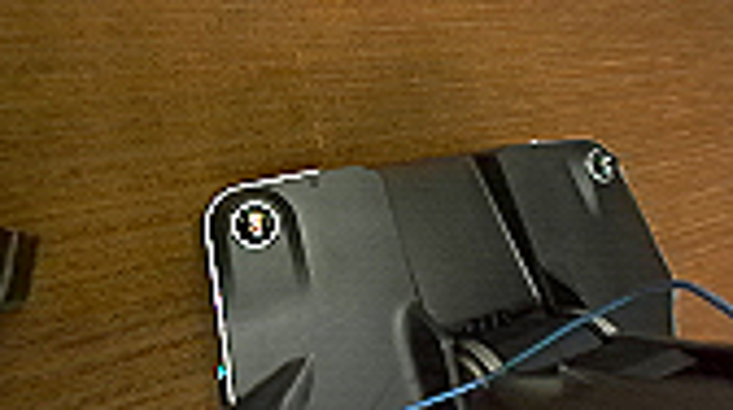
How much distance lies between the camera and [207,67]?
0.763 metres

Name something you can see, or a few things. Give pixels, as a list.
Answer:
- thin blue cable (556, 338)

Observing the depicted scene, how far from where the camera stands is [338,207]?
1.633 feet

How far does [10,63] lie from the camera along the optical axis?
0.748 metres

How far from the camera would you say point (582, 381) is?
99 mm

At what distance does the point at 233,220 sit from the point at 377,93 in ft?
1.371

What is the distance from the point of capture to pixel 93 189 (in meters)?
0.606

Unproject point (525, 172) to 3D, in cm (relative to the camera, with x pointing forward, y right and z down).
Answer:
(59.4, 23.9, -4.9)

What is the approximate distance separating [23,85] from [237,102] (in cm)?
42.5

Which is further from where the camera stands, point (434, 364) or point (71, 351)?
point (71, 351)

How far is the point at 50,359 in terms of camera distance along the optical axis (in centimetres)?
57.7

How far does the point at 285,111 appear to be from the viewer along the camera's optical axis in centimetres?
72.0

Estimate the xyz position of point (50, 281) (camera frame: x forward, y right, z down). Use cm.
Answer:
(59.5, -47.5, 11.5)

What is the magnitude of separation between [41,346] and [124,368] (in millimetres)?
174

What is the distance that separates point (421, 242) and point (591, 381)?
44.7 centimetres

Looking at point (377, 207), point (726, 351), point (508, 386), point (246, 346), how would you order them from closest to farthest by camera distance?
point (508, 386) < point (726, 351) < point (246, 346) < point (377, 207)

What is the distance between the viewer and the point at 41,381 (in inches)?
23.12

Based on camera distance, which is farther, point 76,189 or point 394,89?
point 394,89
